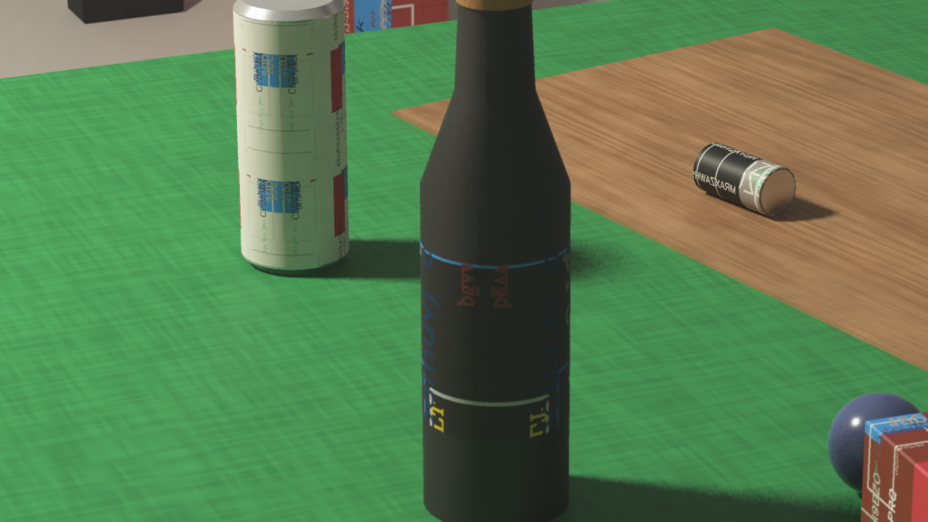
Judging from the image, how far is point [522, 65] from the battery @ [744, 179]? In metres, please. Just the number.
0.4
Which object lies further away from the lens, point [351, 74] or point [761, 352]?
point [351, 74]
What distance separates the battery @ [744, 179] from the camera? In metres, please. Just the number.
1.6
How far is the can @ [291, 133] from where the picture was taken? In metres, please. Just the number.
1.5
